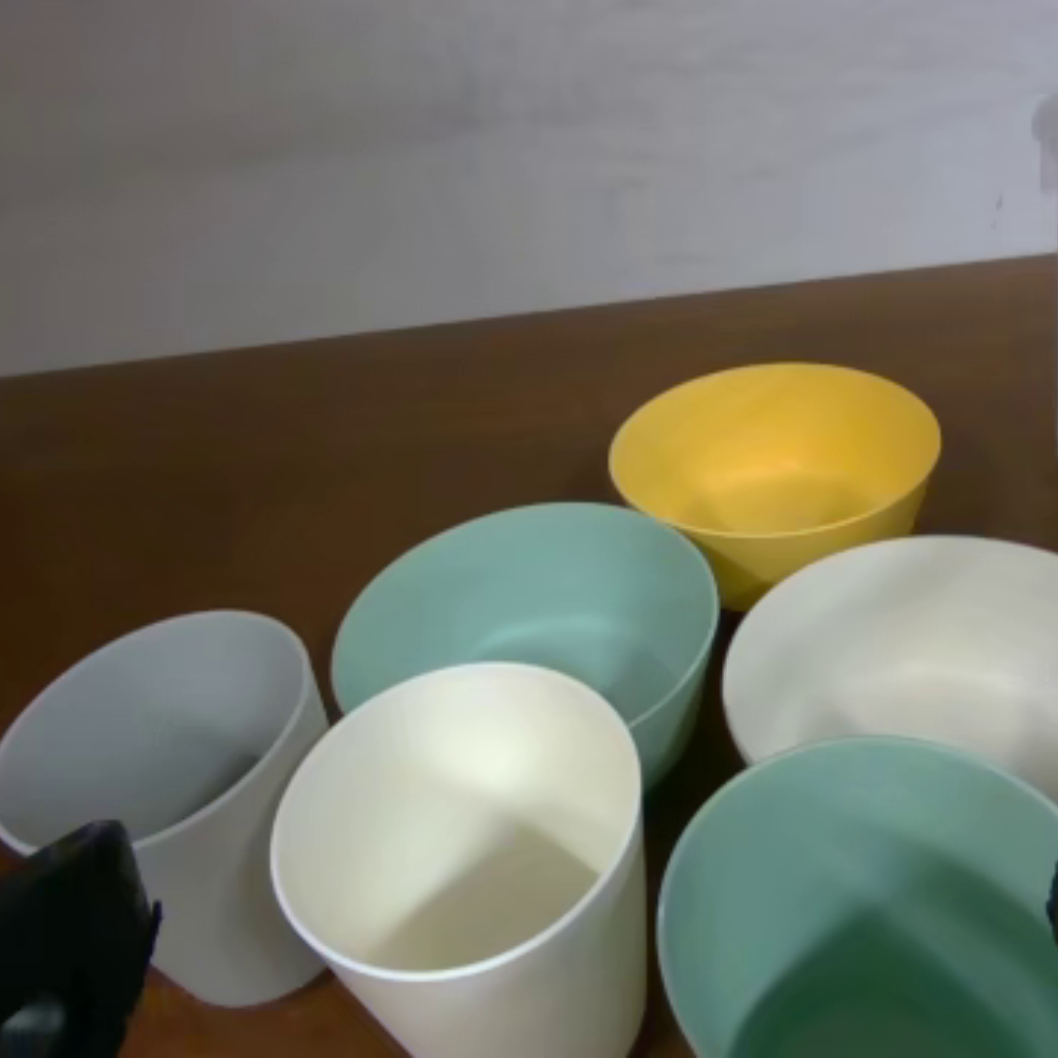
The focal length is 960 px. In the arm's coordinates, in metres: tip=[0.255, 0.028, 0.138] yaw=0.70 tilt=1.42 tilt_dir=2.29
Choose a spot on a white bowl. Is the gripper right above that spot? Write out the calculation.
White bowl: pixel (956, 642)
Going straight down, the gripper lands: below the image
Error right in the image ≈ 0.088 m
Error up in the image ≈ 0.165 m
Image right, in the arm's axes = (cos(yaw), sin(yaw)) = (cos(0.70), sin(0.70)) = (0.765, 0.644)
Image up, in the arm's axes = (-sin(yaw), cos(yaw)) = (-0.644, 0.765)
Move = error right × image right + error up × image up = 0.088 × (0.765, 0.644) + 0.165 × (-0.644, 0.765) = (-0.039, 0.183) m
New position = tip + move = (0.255, 0.028) + (-0.039, 0.183) = (0.216, 0.211) m
Distance to move = √((-0.039)² + 0.183²) = 0.187 m
Lined up (within 0.02 m)? 0.187 ≥ 0.02, so no
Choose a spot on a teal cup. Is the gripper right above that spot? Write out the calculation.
Teal cup: pixel (853, 930)
Going straight down, the gripper lands: below the image
Error right in the image ≈ 0.036 m
Error up in the image ≈ 0.065 m
Image right, in the arm's axes = (cos(yaw), sin(yaw)) = (cos(0.70), sin(0.70)) = (0.765, 0.644)
Image up, in the arm's axes = (-sin(yaw), cos(yaw)) = (-0.644, 0.765)
Move = error right × image right + error up × image up = 0.036 × (0.765, 0.644) + 0.065 × (-0.644, 0.765) = (-0.014, 0.073) m
New position = tip + move = (0.255, 0.028) + (-0.014, 0.073) = (0.241, 0.101) m
Distance to move = √((-0.014)² + 0.073²) = 0.074 m
Lined up (within 0.02 m)? 0.074 ≥ 0.02, so no
